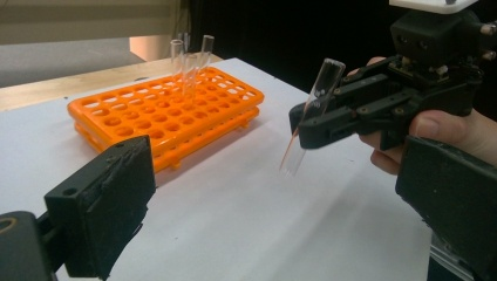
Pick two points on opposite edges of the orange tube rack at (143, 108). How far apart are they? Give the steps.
Physical span ~ 23.9 cm
Opposite edges: (89, 142), (262, 99)
Span in the image = sqrt((262 - 89)**2 + (142 - 99)**2) = 178 px
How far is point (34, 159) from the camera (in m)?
0.273
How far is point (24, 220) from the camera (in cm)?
5.5
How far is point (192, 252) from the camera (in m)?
0.230
